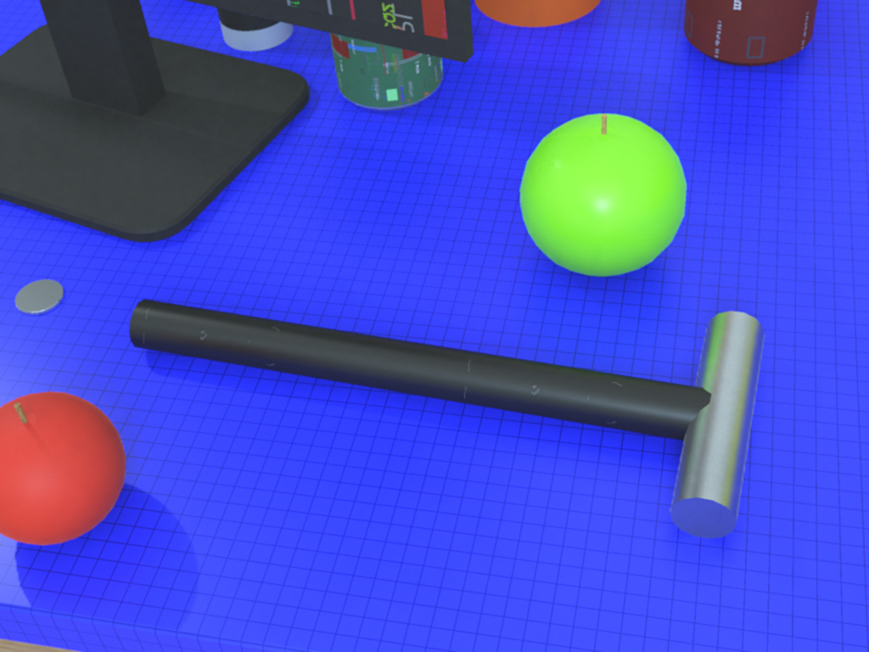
is the coin @ column 39, row 296 behind the hammer @ column 513, row 387 depth-wise
Yes or no?
yes
is the spot at pixel column 186, row 147 behind the spot at pixel column 723, row 401 depth-wise
Yes or no?
yes
is the spot at pixel column 591, row 246 behind the spot at pixel column 387, row 53 depth-wise
Yes or no?
no
Is the spot at pixel column 737, row 357 less than 40 centimetres from the camera? Yes or no?
no
